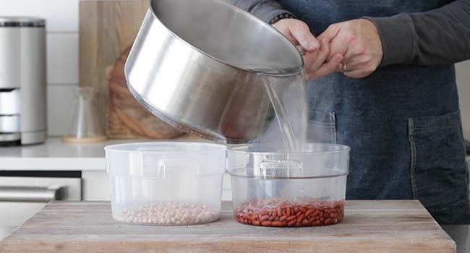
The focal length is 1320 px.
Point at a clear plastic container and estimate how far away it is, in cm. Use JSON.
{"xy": [288, 185], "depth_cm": 235.5}
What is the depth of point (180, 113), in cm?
227.7
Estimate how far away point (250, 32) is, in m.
2.451
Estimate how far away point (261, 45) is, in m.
2.431
